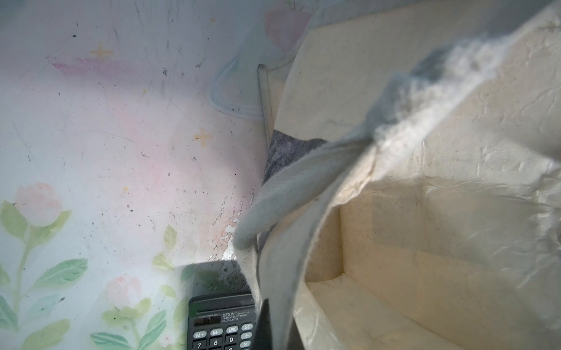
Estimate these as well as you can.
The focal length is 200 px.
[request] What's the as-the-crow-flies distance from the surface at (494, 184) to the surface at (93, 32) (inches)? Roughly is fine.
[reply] 18
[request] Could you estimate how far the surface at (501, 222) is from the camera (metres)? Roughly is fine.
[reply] 0.21
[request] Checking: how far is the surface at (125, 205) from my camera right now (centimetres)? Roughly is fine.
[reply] 25
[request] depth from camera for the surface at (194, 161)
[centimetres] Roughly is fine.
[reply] 27
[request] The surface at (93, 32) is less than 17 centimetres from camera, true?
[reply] No.
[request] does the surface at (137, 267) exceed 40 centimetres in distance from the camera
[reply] No.
